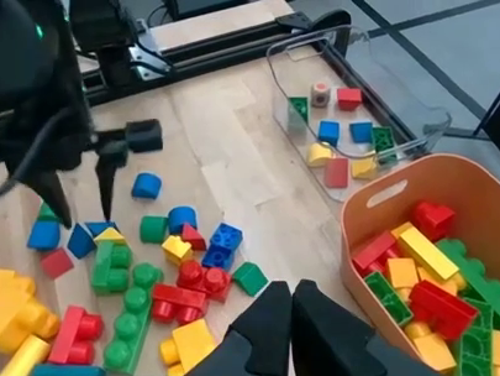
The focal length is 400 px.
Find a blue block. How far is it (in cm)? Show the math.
Position in the image: (45, 234)
Opposite edges: (29, 234), (60, 237)
Span in the image = √((60 - 29)² + (237 - 234)²) = 31 px
True span ≈ 3.9 cm
Distance from the camera = focal length · true span / span in the image = 400 · 3.9 / 31 = 50.3 cm
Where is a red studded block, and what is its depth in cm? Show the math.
Position in the image: (80, 328)
Opposite edges: (69, 364), (86, 311)
Span in the image = √((86 - 69)² + (364 - 311)²) = 56 px
True span ≈ 5.8 cm
Distance from the camera = focal length · true span / span in the image = 400 · 5.8 / 56 = 41.4 cm
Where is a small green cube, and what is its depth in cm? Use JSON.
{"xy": [250, 278], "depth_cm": 48.9}
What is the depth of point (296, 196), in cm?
57.7
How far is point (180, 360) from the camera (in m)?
0.429
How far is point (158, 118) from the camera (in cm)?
67.3
